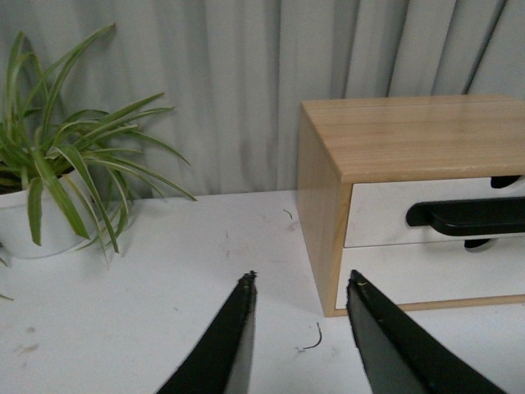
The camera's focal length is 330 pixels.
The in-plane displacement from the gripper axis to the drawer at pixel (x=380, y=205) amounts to 10.8 centimetres to the right and 9.7 centimetres down.
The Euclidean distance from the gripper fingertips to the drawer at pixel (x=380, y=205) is 24.8 centimetres.
